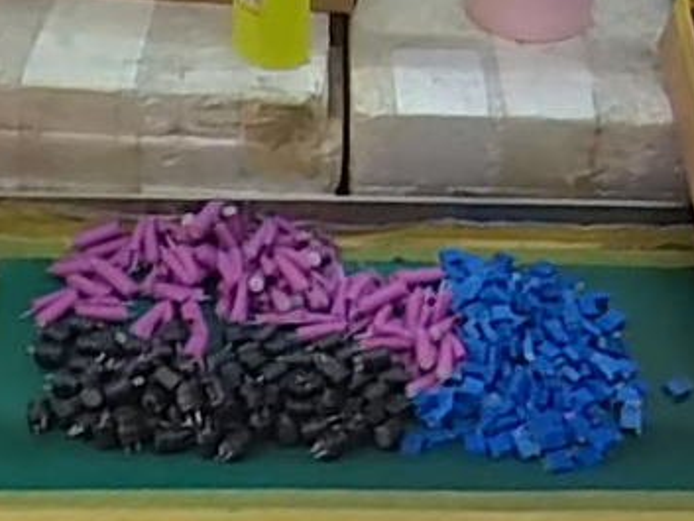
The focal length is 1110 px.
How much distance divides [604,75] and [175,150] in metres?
0.257

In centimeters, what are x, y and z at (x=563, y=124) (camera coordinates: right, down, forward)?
(12.5, -7.8, 63.3)

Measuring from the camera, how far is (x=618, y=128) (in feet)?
2.093

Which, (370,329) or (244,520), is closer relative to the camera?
(244,520)

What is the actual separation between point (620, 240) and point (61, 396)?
31.7 cm

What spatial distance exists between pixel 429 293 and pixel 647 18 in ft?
0.815

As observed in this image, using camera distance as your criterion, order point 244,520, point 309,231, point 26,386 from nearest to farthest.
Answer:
point 244,520 → point 26,386 → point 309,231

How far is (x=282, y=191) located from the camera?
2.173ft

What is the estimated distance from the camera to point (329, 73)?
0.653 meters

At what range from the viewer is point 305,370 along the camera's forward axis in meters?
0.543

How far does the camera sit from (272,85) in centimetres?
62.4

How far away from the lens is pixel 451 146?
64.8 cm

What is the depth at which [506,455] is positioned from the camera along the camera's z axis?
0.518m

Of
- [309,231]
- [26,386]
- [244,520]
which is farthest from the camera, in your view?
[309,231]

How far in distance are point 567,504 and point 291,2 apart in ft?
0.984

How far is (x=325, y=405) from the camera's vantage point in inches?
20.84

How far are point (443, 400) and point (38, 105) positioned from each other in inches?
11.04

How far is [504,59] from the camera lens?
2.157 ft

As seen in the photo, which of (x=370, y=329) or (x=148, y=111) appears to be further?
(x=148, y=111)

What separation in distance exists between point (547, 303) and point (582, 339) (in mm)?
25

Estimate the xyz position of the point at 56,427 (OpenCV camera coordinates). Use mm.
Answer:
(-133, 75, 524)

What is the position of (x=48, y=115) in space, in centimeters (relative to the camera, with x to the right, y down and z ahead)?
(-16.8, -8.2, 62.8)
